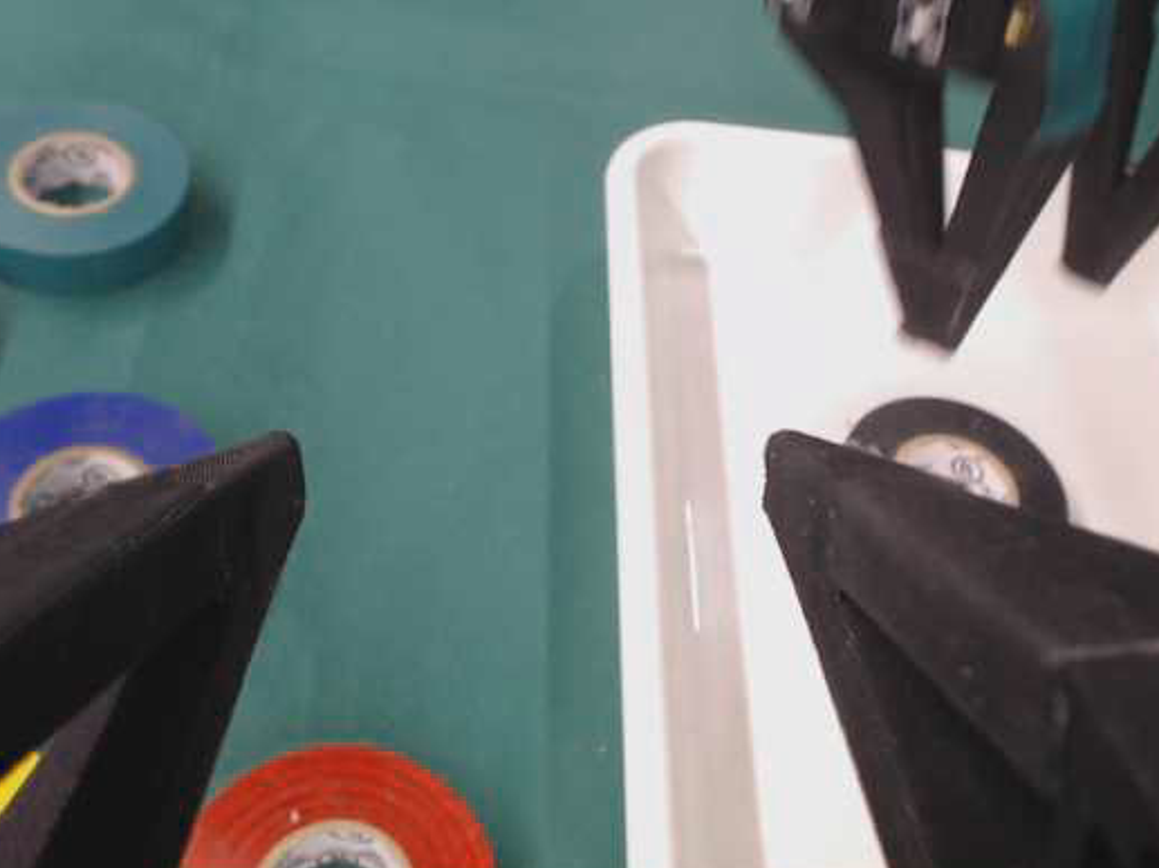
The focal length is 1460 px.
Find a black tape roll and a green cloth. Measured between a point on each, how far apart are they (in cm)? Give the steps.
Black tape roll: pixel (949, 438), depth ≈ 42.4 cm
Green cloth: pixel (402, 54), depth ≈ 52.9 cm
Difference in the image plane ≈ 21.9 cm
Depth difference = 52.9 − 42.4 = 10.5 cm
Total distance = √(difference in the image plane² + depth difference²) = √(21.9² + 10.5²) = 24.3 cm
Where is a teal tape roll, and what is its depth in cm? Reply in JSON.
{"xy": [72, 191], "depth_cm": 45.3}
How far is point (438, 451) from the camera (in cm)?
42.0
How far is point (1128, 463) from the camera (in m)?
0.456
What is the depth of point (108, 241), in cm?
42.7
